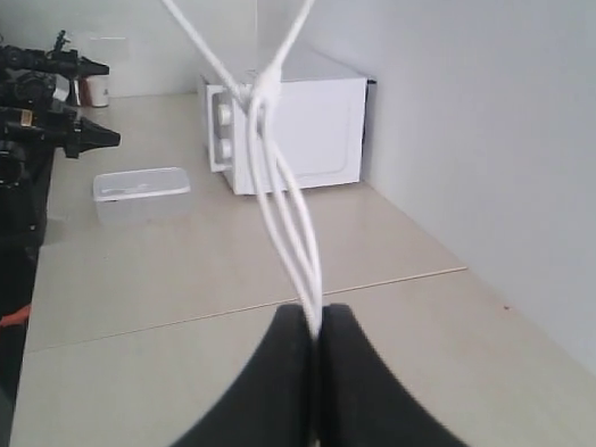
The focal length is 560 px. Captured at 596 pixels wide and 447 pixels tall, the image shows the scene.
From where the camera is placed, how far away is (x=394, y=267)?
951mm

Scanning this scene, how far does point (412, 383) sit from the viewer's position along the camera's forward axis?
714 millimetres

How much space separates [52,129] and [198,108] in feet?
2.72

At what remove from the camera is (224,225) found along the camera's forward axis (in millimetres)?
1081

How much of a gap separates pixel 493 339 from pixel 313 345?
749mm

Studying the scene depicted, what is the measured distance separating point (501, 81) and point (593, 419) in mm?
458

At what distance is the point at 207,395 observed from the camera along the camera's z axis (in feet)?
2.29

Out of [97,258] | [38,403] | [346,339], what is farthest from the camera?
[97,258]

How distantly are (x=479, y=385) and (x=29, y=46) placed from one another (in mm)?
1672

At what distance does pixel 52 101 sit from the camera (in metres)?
1.00

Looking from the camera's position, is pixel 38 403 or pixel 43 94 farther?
pixel 43 94

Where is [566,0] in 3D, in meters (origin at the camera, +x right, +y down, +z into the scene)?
(0.329, -0.273, 0.670)

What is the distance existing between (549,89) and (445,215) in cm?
32.7

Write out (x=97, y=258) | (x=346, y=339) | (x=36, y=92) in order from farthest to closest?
(x=36, y=92), (x=97, y=258), (x=346, y=339)

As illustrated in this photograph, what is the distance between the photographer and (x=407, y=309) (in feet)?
2.78

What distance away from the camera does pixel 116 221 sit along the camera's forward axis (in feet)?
3.59

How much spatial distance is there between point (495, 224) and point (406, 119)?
0.999 ft

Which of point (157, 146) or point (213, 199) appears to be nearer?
point (213, 199)

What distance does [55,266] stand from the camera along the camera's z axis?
95.5cm

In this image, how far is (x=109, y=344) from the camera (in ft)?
2.56

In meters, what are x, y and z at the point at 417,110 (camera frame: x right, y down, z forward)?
(0.224, -0.210, 1.033)

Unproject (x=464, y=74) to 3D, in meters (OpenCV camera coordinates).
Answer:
(0.267, -0.239, 0.883)
